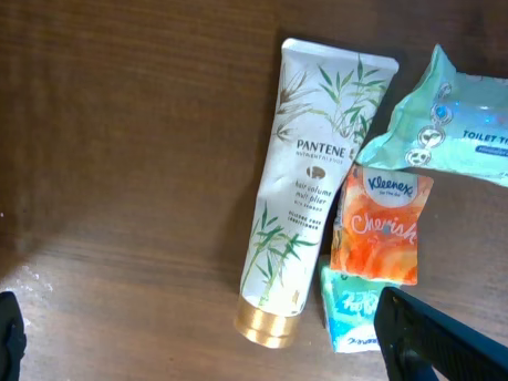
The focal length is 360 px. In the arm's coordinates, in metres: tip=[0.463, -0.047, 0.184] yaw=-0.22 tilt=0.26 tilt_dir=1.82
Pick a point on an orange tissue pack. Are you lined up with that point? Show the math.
Orange tissue pack: at (383, 198)
Going straight down, the gripper lands at: (229, 172)
Error right in the image ≈ 0.103 m
Error up in the image ≈ -0.008 m
Image right, in the arm's axes = (cos(yaw), sin(yaw)) = (cos(-0.22), sin(-0.22)) = (0.976, -0.218)
Image up, in the arm's axes = (-sin(yaw), cos(yaw)) = (0.218, 0.976)
Move = error right × image right + error up × image up = 0.103 × (0.976, -0.218) + (-0.008) × (0.218, 0.976) = (0.099, -0.030) m
Target = tip + move = (0.463, -0.047) + (0.099, -0.030) = (0.562, -0.077) m
Length of the move = √(0.099² + (-0.030)²) = 0.103 m
Lined up (within 0.02 m)? 0.103 ≥ 0.02, so no
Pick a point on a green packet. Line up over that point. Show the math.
Green packet: at (472, 124)
Going straight down, the gripper lands at: (229, 172)
Error right in the image ≈ 0.143 m
Error up in the image ≈ 0.042 m
Image right, in the arm's axes = (cos(yaw), sin(yaw)) = (cos(-0.22), sin(-0.22)) = (0.976, -0.218)
Image up, in the arm's axes = (-sin(yaw), cos(yaw)) = (0.218, 0.976)
Move = error right × image right + error up × image up = 0.143 × (0.976, -0.218) + 0.042 × (0.218, 0.976) = (0.149, 0.010) m
Target = tip + move = (0.463, -0.047) + (0.149, 0.010) = (0.612, -0.037) m
Length of the move = √(0.149² + 0.010²) = 0.149 m
Lined up already (within 0.02 m)? 0.149 ≥ 0.02, so no
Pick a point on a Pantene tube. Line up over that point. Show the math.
Pantene tube: at (334, 80)
Going straight down, the gripper lands at: (229, 172)
Error right in the image ≈ 0.067 m
Error up in the image ≈ 0.068 m
Image right, in the arm's axes = (cos(yaw), sin(yaw)) = (cos(-0.22), sin(-0.22)) = (0.976, -0.218)
Image up, in the arm's axes = (-sin(yaw), cos(yaw)) = (0.218, 0.976)
Move = error right × image right + error up × image up = 0.067 × (0.976, -0.218) + 0.068 × (0.218, 0.976) = (0.080, 0.052) m
Target = tip + move = (0.463, -0.047) + (0.080, 0.052) = (0.543, 0.005) m
Length of the move = √(0.080² + 0.052²) = 0.095 m
Lined up already (within 0.02 m)? 0.095 ≥ 0.02, so no
